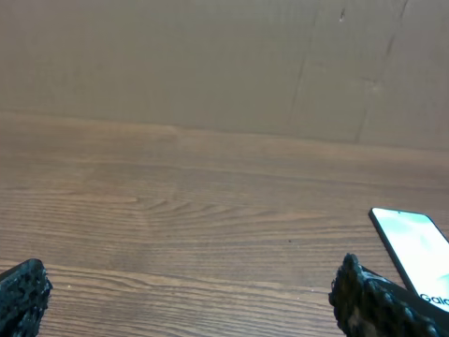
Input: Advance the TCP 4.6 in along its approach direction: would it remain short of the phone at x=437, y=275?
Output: Yes.
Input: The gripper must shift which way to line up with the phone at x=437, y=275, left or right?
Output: Right.
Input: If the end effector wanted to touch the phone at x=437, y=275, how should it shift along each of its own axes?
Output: 10.0 in to the right, 6.6 in down, 6.5 in forward.
